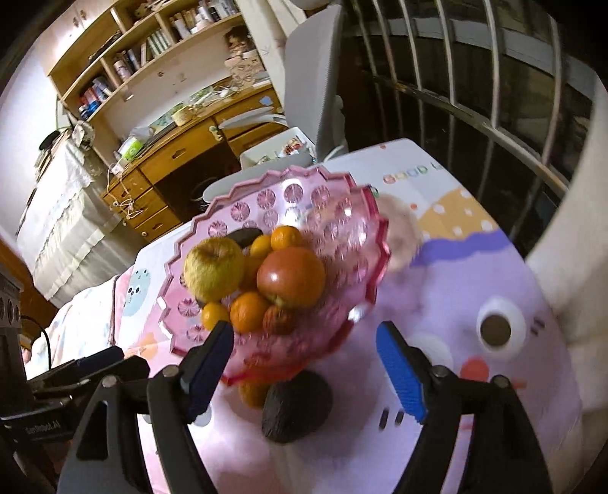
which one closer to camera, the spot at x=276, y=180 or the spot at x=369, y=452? spot at x=369, y=452
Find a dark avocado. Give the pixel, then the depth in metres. x=296, y=407, 0.155 m
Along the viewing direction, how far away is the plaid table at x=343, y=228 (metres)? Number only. Not found.
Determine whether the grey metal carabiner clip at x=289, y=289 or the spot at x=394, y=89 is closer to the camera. No grey metal carabiner clip in this image.
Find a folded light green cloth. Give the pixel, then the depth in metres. Not visible.
